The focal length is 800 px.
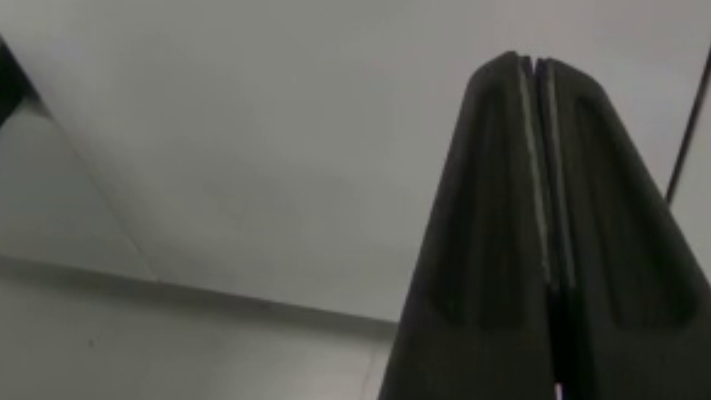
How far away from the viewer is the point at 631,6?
12.71 inches

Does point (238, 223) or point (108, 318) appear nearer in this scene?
point (238, 223)

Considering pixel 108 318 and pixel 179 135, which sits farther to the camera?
pixel 108 318

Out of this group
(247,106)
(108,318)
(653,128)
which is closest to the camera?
(653,128)

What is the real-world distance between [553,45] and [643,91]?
0.166 feet

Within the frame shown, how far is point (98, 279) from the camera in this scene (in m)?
0.836

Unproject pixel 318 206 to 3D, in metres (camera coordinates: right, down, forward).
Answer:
(-0.023, 0.003, 0.553)

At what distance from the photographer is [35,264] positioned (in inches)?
33.61

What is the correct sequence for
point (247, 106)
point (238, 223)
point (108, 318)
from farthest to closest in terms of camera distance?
1. point (108, 318)
2. point (238, 223)
3. point (247, 106)

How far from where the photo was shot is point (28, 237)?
73.4cm

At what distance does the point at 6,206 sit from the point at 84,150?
0.153 m

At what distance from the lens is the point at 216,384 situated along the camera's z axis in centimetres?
76.3

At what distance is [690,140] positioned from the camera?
1.260 ft

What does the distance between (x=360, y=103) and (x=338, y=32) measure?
0.181ft

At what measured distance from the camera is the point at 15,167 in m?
0.627

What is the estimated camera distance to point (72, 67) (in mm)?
494

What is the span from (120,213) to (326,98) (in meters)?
0.267

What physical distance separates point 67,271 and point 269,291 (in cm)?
25.5

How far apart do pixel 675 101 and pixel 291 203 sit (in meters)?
0.284

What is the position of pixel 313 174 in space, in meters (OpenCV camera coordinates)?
(-0.025, -0.017, 0.520)

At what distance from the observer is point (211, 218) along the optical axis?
24.19 inches

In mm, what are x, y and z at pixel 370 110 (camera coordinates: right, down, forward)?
(9, -50, 444)
